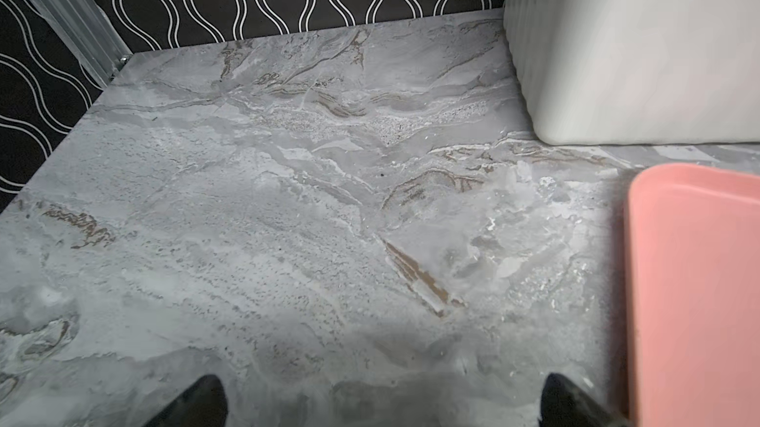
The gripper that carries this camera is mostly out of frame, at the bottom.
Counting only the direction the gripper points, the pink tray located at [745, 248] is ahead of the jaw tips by 7.4 cm.
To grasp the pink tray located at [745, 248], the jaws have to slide right.
